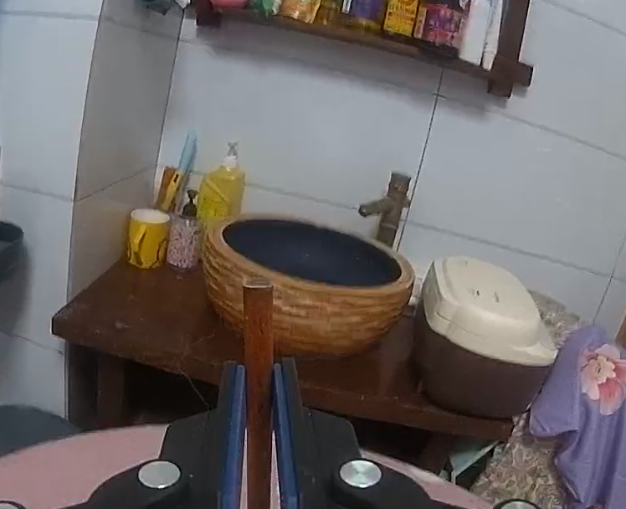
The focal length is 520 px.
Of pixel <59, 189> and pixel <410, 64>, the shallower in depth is pixel <59, 189>.
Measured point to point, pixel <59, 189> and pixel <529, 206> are 100.3 centimetres apart.
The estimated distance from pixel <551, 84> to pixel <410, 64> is 33.9 centimetres.
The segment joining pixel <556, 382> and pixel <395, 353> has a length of 30.1 centimetres.
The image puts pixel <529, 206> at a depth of 114.3 centimetres.
